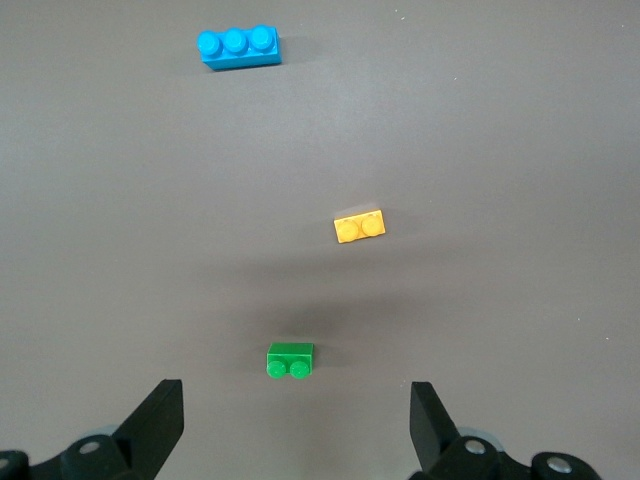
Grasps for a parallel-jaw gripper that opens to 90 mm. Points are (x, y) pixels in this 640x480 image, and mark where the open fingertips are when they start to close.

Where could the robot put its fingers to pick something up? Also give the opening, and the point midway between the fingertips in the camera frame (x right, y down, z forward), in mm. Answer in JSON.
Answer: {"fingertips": [[234, 19], [246, 79]], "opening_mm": 72, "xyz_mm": [-103, -241, 479]}

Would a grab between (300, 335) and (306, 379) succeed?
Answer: Yes

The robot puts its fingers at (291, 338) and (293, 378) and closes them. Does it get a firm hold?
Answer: Yes

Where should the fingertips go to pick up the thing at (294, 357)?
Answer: [[290, 379], [291, 337]]

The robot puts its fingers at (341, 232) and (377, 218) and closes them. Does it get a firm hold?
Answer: No

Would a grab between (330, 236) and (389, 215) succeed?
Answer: Yes

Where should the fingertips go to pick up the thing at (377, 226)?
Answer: [[354, 206], [362, 242]]

